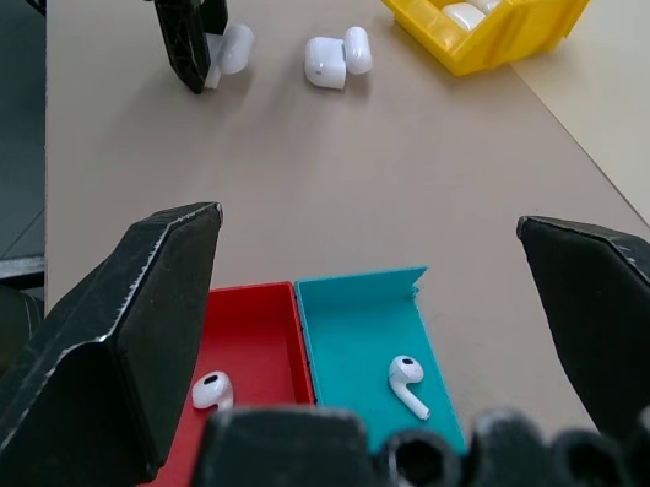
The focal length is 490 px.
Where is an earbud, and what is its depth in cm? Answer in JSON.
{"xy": [406, 369], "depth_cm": 23.4}
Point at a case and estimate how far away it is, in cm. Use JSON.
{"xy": [234, 48], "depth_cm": 35.0}
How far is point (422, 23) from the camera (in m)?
0.408
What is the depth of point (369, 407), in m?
0.229
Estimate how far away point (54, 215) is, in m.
0.270
